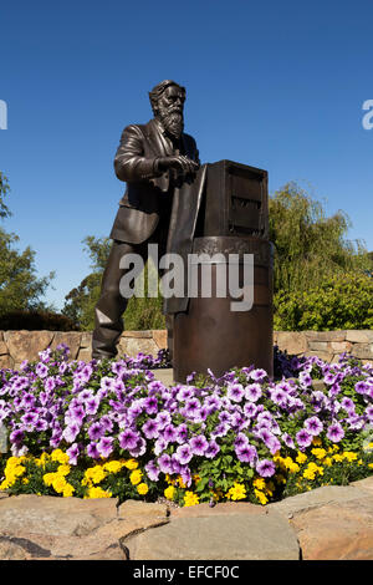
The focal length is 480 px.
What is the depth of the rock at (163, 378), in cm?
440.6
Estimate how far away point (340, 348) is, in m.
7.75
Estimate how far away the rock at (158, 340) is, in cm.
721.1
